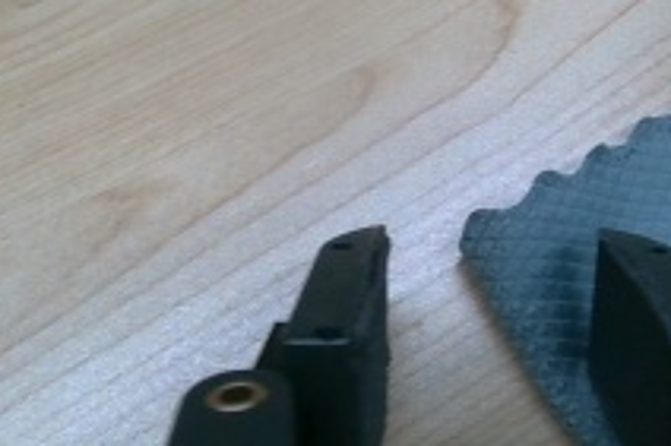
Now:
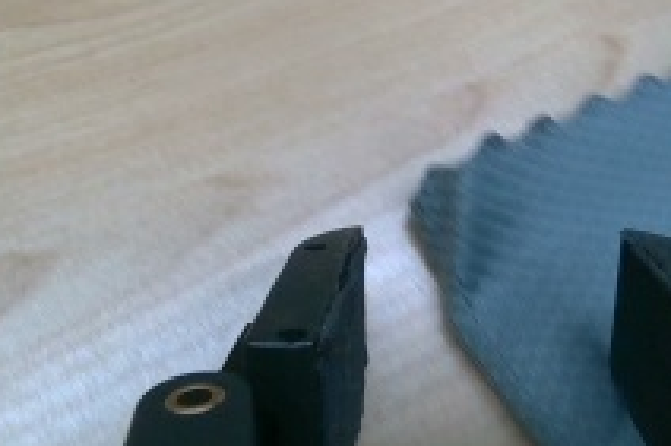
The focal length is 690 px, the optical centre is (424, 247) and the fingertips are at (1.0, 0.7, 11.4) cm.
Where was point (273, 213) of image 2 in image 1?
[162, 222]
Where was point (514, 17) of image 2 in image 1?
out of view
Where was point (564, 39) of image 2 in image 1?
[458, 9]
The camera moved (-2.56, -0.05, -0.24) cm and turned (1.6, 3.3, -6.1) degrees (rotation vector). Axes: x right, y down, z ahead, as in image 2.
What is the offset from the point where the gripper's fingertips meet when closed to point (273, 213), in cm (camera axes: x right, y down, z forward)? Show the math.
In image 1: (162, 222)
Lens distortion: small
Corrected for the turn = (162, 222) rotated by (-1.6, -3.3, 6.1) degrees = (119, 210)
Disparity in x = 119 - 273 = -154 px
Pixels from centre = 119 - 424 = -305 px
Depth = (focal length * move right - pixels from centre * move ahead) / disparity = (690 * (-2.56) - (-305) * (-0.24)) / (-154) = (-1766.4 - 73.2) / (-154) = -1839.6 / (-154) = 11.9 cm
Right of the camera = (x - centre x) * depth / focal length = (273 - 424) * 11.9 / 690 = -2.6 cm
Down from the camera = (y - centre y) * depth / focal length = (213 - 247) * 11.9 / 690 = -0.6 cm
Offset = (right, down, depth) - fingertips = (-2.6, -0.6, 11.9) - (1.0, 0.7, 11.4) = (-3.6, -1.3, 0.5) cm
Is that point where the fingertips would close? maybe
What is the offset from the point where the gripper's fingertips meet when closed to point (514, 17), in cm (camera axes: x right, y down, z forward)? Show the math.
In image 1: out of view, so can't triangulate
Estimated depth ≈ 14.5 cm
Right of the camera = (x - centre x) * depth / focal length = (514 - 424) * 14.5 / 690 = 1.9 cm
Down from the camera = (y - centre y) * depth / focal length = (17 - 247) * 14.5 / 690 = -4.8 cm
Offset = (right, down, depth) - fingertips = (1.9, -4.8, 14.5) - (1.0, 0.7, 11.4) = (0.9, -5.5, 3.1) cm
Is that point where the fingertips would close? no
